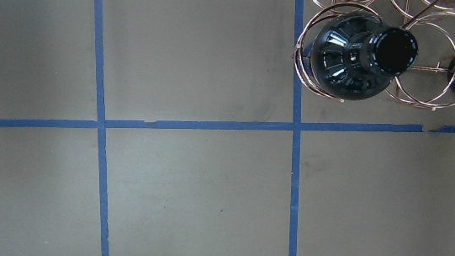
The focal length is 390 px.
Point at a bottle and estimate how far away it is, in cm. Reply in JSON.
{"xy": [355, 60], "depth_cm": 28.1}
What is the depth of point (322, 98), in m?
0.482
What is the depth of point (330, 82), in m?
0.320
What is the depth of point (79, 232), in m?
0.511
